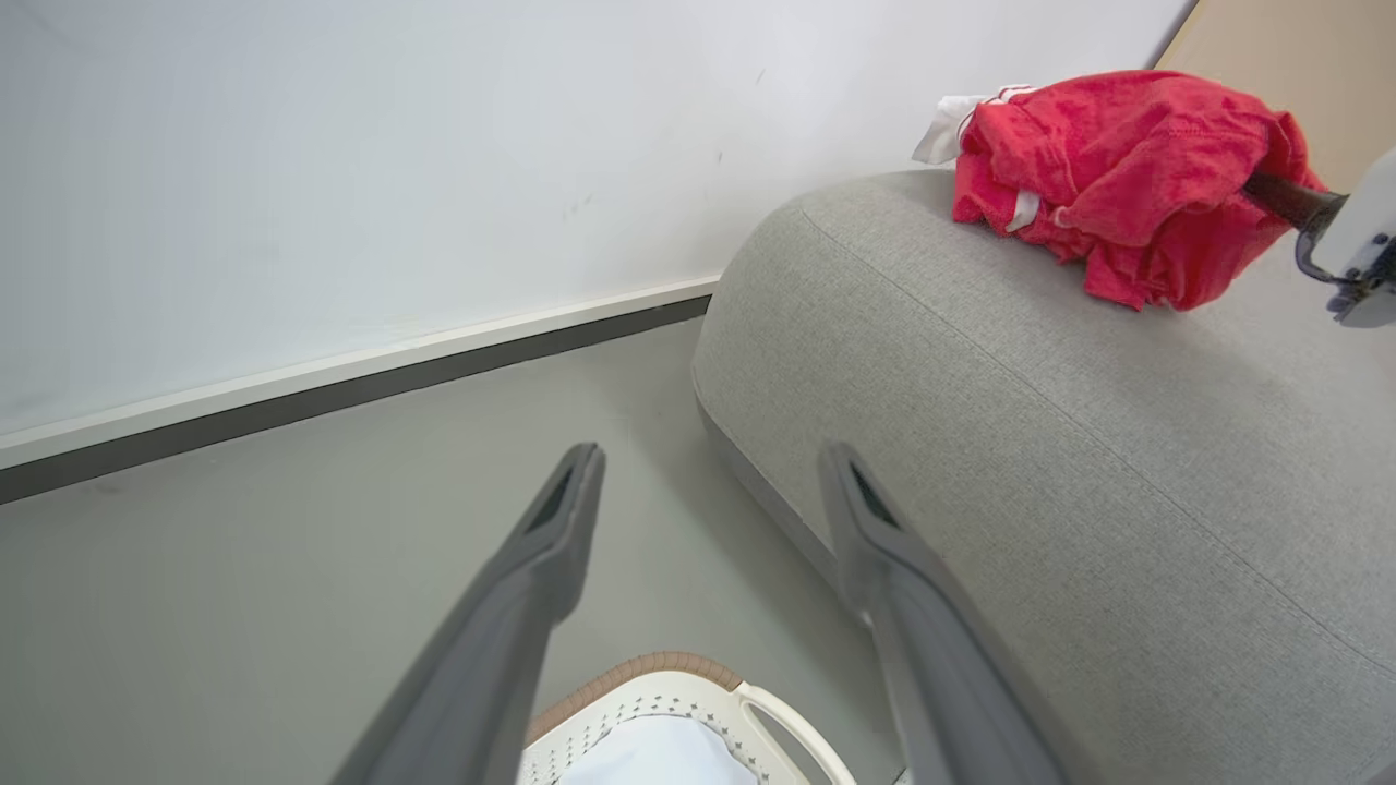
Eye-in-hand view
Tell me how far into the scene the basket at x=677, y=698 sits, measured from the camera. In metres, please. Leave out the unit.
Answer:
0.361
Looking at this picture, how long is the red clothing at x=1112, y=162, in metres? Leave out the unit.
Answer:
0.214
